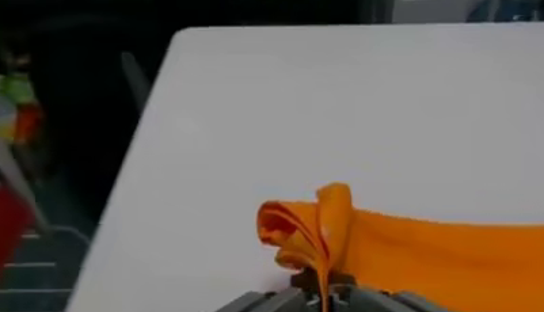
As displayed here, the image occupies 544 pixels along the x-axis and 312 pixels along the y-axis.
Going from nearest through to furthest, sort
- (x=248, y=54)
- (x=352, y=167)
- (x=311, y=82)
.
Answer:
(x=352, y=167) → (x=311, y=82) → (x=248, y=54)

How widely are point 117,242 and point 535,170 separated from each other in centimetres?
35.5

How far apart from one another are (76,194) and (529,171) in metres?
1.481

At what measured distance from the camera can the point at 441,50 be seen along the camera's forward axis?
55.9cm

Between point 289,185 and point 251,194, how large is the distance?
0.033m

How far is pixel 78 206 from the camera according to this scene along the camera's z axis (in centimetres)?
151.6

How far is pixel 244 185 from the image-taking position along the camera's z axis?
382mm

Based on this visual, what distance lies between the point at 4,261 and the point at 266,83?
30.9 centimetres

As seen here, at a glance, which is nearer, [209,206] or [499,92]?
[209,206]

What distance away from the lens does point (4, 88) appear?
5.493 feet

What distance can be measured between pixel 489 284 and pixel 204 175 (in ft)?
0.789

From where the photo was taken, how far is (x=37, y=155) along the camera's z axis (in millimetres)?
1521

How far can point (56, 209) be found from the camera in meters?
1.517

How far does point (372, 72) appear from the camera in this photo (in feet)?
1.722

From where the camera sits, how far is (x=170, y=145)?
42.9cm

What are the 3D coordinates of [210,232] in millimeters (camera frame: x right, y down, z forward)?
(-46, 59, 342)

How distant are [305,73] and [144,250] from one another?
289 mm

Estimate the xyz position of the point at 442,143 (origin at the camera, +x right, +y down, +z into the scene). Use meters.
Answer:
(0.163, -0.012, 0.415)

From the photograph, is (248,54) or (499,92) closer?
(499,92)

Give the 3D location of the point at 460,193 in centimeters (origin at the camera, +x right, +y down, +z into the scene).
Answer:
(15.8, 3.1, 36.1)

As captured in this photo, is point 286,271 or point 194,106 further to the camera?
point 194,106

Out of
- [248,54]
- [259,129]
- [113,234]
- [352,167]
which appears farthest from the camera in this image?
[248,54]

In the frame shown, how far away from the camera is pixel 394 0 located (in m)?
1.630
